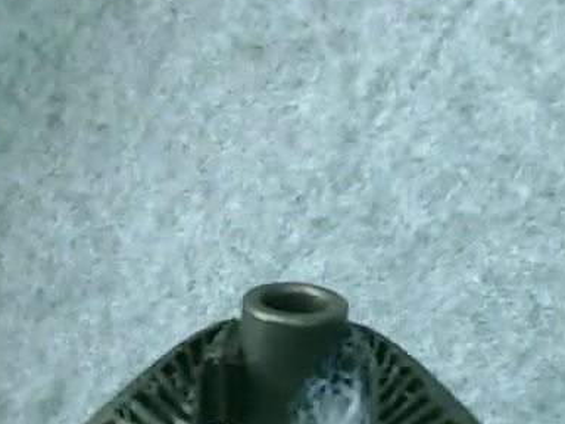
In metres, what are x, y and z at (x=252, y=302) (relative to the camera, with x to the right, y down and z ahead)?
(-0.005, 0.015, 0.111)

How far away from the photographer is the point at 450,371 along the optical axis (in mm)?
165

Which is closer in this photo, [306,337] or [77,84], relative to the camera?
[306,337]

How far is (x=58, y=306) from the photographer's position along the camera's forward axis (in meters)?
0.216

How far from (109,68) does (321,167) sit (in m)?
0.084

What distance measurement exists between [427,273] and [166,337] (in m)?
0.080

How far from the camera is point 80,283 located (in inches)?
8.44

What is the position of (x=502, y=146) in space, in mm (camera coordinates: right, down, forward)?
(57, -17, 168)

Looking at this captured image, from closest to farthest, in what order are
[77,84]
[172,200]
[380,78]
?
[380,78]
[172,200]
[77,84]

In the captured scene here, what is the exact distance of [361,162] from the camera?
0.601 ft

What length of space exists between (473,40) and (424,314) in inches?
2.93

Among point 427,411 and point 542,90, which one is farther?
point 542,90

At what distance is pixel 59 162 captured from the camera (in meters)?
0.226

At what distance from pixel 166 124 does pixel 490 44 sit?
0.329 feet

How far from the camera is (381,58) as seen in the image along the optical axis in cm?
18.6

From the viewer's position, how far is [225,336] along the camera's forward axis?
0.118 m

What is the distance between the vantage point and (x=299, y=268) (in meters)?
0.185

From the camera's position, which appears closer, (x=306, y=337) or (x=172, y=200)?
(x=306, y=337)

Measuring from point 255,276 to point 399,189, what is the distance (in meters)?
0.048

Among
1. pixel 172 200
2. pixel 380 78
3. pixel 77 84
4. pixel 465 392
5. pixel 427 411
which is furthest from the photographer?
pixel 77 84

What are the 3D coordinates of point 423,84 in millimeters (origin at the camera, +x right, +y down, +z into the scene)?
(38, -35, 179)

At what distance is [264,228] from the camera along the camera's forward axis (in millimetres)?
192

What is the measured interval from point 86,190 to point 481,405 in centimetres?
13.8
